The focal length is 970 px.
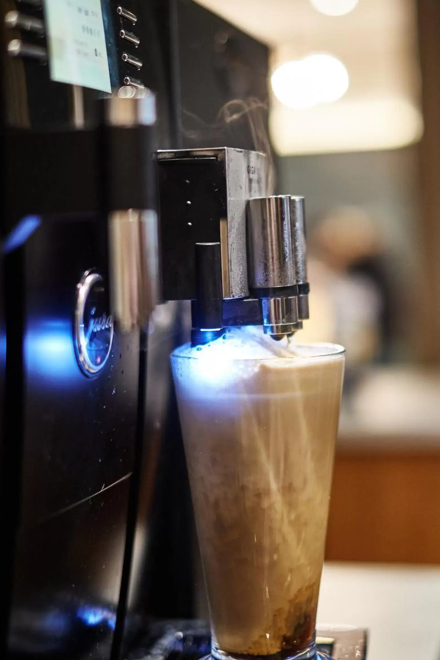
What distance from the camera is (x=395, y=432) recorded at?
2.23 meters

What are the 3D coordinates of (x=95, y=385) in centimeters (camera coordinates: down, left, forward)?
(3, 8, 59)

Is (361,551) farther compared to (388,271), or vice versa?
(388,271)

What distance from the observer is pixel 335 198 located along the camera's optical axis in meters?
4.33

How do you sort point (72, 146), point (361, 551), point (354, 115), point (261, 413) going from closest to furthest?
point (72, 146)
point (261, 413)
point (361, 551)
point (354, 115)

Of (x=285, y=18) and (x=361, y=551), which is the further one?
(x=285, y=18)

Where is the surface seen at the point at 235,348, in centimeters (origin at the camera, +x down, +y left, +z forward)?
(1, -1, 62)

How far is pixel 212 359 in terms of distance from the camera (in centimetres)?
59

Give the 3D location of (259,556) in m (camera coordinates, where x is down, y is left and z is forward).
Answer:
(0.14, -0.02, 0.61)

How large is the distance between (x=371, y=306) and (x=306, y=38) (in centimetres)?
134

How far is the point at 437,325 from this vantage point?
3.59m

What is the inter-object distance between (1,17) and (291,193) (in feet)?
11.8

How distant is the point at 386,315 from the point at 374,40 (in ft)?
3.68

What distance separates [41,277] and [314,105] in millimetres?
3815

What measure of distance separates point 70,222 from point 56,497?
0.15 metres

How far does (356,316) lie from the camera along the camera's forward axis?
2.94m

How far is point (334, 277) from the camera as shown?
3.16 meters

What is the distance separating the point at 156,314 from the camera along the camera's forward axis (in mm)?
708

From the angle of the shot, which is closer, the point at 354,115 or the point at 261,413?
the point at 261,413

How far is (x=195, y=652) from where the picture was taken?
27.1 inches

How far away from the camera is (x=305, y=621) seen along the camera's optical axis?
0.63 m

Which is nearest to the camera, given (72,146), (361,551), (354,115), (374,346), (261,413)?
(72,146)

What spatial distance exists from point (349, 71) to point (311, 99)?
209 mm
